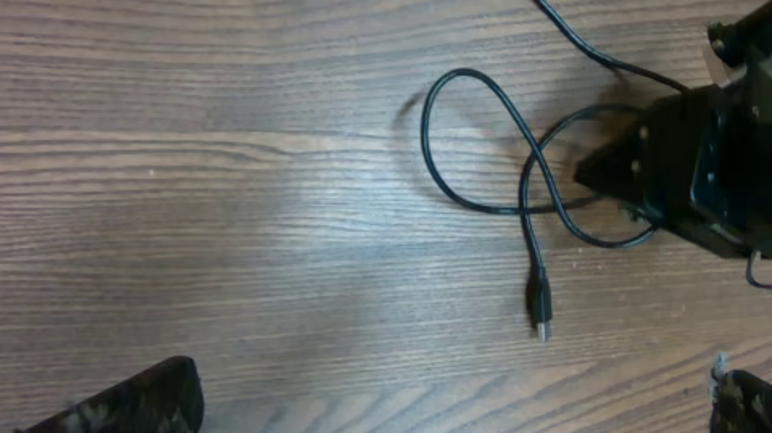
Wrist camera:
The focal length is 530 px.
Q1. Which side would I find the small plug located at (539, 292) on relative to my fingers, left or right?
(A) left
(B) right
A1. B

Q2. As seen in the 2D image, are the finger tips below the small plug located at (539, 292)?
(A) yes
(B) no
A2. A

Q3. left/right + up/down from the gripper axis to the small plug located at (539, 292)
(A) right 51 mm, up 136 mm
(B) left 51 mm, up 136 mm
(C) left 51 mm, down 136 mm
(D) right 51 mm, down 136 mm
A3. D

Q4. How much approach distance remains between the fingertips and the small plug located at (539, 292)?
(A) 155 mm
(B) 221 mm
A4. B

